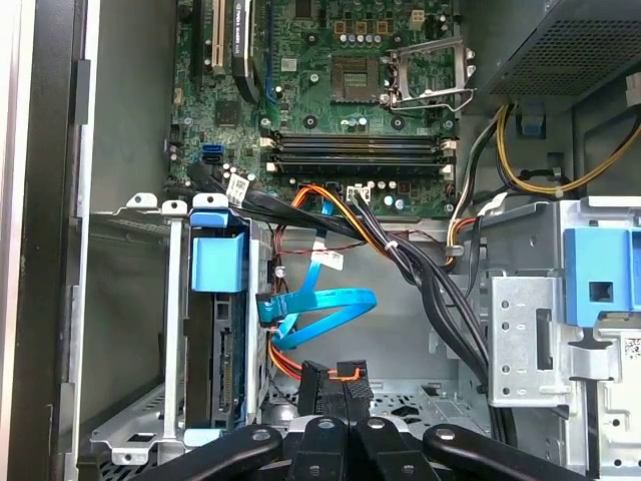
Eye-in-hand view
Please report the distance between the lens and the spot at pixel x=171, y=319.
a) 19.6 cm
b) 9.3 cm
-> a
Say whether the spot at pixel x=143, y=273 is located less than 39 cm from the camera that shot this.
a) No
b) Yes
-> b
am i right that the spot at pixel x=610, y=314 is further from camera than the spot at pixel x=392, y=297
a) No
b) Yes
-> a
